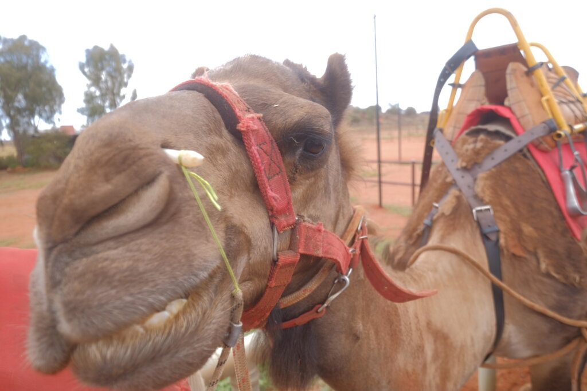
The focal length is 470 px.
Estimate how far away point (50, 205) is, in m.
0.494
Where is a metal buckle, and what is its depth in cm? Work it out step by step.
Pixel: (339, 292)
Opposite edges: (319, 312), (352, 269)
Span in pixels = √((352 - 319)² + (312 - 269)²) = 54 px
Actual span ≈ 9.1 cm
Distance from the camera = focal length × actual span / span in pixels = 470 × 9.1 / 54 = 79.2 cm
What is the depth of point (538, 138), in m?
1.170
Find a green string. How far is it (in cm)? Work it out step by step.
Pixel: (206, 217)
Opposite edges: (181, 151), (238, 291)
Span in pixels = √((238 - 181)² + (291 - 151)²) = 151 px
Actual span ≈ 17.6 cm
Distance from the camera = focal length × actual span / span in pixels = 470 × 17.6 / 151 = 54.8 cm
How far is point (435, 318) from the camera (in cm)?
94.8
